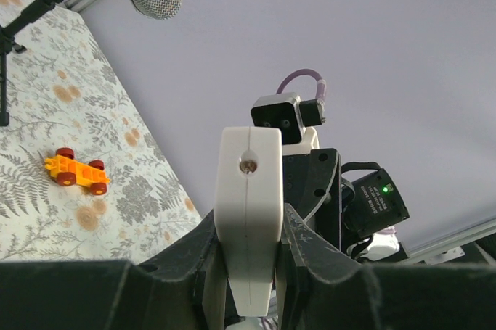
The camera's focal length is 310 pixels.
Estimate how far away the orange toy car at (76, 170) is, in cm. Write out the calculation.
Real span ≈ 11.2 cm
Opposite edges: (45, 160), (109, 181)
Span in the image = √((109 − 45)² + (181 − 160)²) = 67 px
Distance from the camera = focal length × real span / span in the image = 310 × 11.2 / 67 = 51.8 cm
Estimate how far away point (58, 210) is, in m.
0.479
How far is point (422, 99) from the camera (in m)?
0.783
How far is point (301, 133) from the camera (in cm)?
27.5
